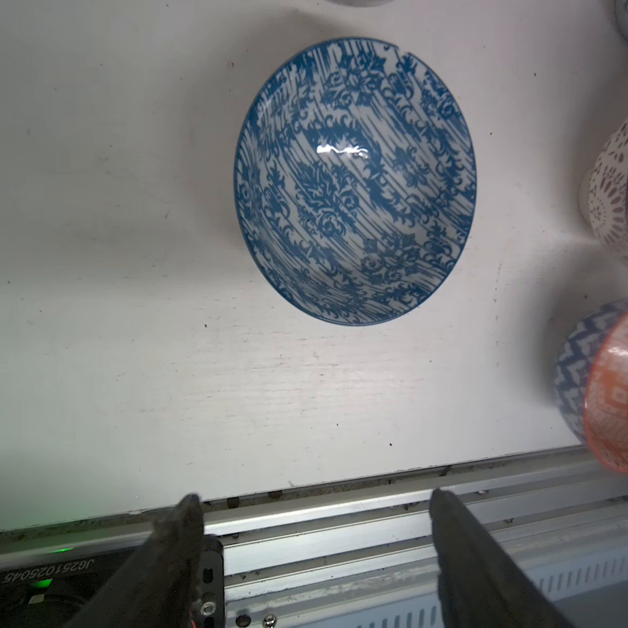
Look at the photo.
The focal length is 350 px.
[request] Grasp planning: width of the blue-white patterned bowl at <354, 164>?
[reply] Somewhere near 11.6 centimeters.
